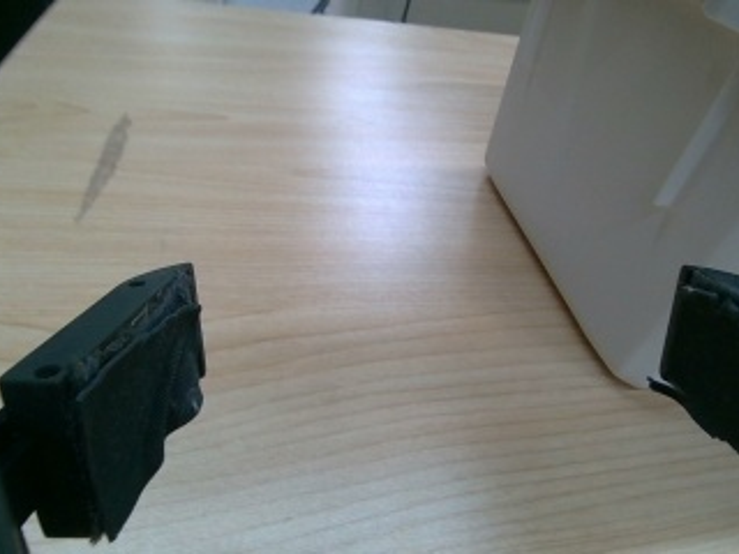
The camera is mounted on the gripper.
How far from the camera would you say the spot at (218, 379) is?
about 0.165m
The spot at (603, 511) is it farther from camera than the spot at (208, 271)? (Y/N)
N
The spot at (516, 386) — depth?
about 0.181m
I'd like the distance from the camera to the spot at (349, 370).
about 0.176m
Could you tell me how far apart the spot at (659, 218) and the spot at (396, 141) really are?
about 0.170m
